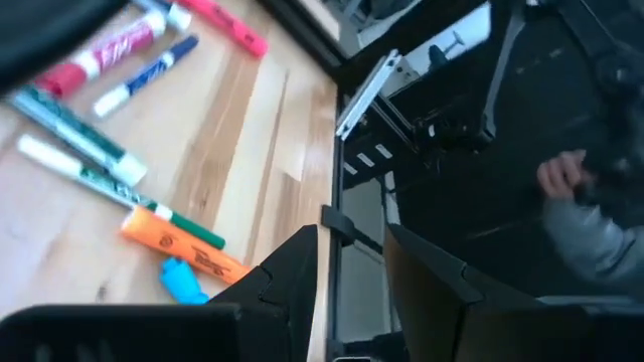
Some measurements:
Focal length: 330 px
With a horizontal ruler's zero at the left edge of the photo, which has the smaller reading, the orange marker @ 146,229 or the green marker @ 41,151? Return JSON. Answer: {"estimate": "the green marker"}
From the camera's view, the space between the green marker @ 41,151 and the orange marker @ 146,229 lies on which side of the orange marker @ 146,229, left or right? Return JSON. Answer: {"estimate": "left"}
